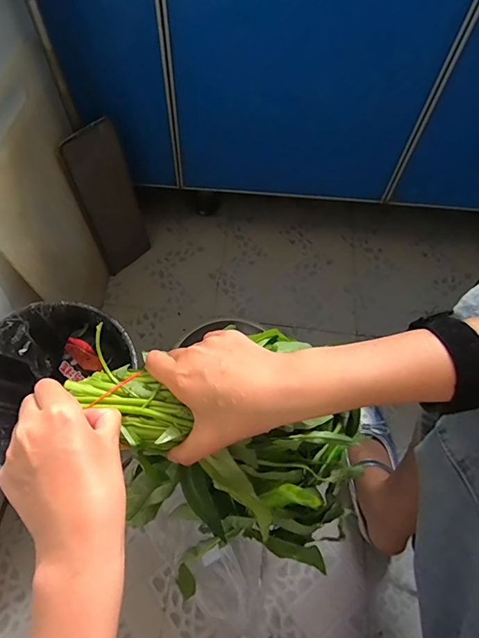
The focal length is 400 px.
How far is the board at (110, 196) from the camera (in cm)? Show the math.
Edge pixels: (79, 128), (129, 265)
Actual span ~ 30.0 cm
Span in pixels = sqrt((129 - 79)**2 + (265 - 128)**2) = 146 px
Depth = focal length * actual span / span in pixels = 400 * 30.0 / 146 = 82.2 cm
